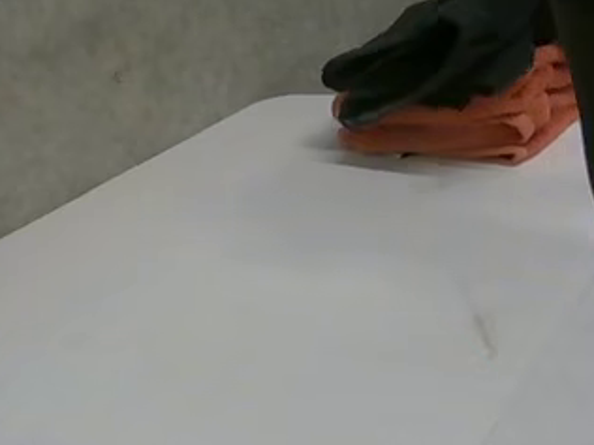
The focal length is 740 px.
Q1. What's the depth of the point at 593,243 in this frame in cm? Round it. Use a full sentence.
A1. From where the picture was taken, the point at 593,243 is about 49 cm away.

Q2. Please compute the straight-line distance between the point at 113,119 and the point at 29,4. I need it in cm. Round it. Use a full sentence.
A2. In the real scene, the point at 113,119 and the point at 29,4 are separated by 16 cm, point to point.

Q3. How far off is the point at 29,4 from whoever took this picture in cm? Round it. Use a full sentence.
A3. Seen from the camera, the point at 29,4 lies at a depth of 72 cm.

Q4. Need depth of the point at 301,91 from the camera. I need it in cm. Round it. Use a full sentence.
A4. The point at 301,91 is at a depth of 108 cm.

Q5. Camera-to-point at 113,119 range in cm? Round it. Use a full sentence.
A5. From the viewpoint of this photo, the point at 113,119 is 82 cm away.

